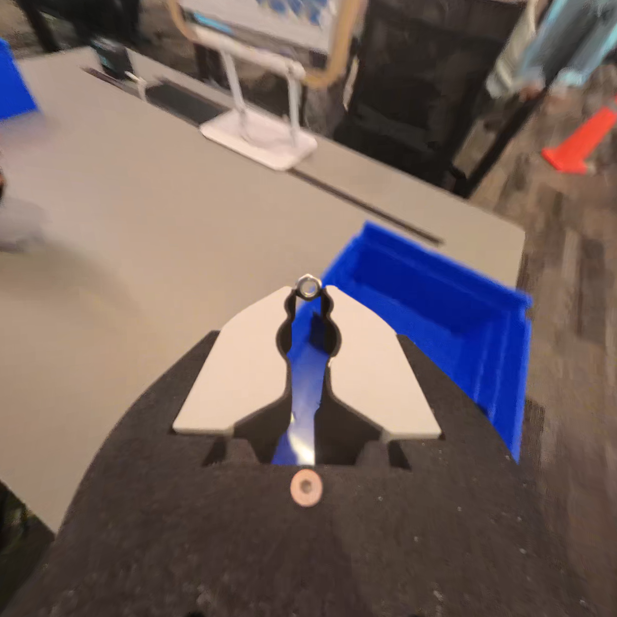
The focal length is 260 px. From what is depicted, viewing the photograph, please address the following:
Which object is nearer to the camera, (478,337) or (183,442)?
(183,442)

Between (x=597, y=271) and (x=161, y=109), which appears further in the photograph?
(x=597, y=271)

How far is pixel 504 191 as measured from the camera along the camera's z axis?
2023mm

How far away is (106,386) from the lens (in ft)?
0.935

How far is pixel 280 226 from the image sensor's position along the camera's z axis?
0.451 m

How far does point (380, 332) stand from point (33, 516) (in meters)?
0.490

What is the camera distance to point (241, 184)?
497mm

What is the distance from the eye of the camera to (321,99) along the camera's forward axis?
1585 mm

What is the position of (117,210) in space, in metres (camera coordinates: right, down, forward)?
(-0.311, -0.161, 0.422)

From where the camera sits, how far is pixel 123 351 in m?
0.307

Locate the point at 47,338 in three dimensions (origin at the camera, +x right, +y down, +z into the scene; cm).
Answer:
(-30.7, 3.5, 30.4)

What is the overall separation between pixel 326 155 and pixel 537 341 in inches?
55.70

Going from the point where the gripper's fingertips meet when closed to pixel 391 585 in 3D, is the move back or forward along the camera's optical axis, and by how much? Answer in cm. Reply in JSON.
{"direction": "back", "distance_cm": 10.5}

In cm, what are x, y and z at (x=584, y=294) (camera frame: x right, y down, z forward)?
(161.8, -8.4, 151.8)

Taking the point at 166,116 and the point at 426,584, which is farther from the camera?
the point at 166,116

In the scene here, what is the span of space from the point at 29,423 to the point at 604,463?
5.664ft

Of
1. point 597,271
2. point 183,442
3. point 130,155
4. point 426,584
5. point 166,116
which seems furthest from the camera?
point 597,271

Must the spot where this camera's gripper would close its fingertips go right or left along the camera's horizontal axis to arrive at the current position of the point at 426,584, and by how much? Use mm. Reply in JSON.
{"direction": "right", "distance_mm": 18}

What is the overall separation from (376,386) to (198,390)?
5.0 centimetres

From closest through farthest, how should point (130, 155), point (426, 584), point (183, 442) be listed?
point (426, 584)
point (183, 442)
point (130, 155)

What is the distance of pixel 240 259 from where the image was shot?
40.1cm

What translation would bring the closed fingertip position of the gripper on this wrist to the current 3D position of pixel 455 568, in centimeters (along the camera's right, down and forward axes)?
(2.3, 5.0, -10.3)

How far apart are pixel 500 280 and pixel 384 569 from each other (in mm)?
525

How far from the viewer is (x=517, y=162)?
7.541 ft

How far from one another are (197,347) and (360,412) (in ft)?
0.184

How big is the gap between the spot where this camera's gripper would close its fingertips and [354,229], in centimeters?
36.4

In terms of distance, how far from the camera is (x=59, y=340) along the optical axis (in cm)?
30.4
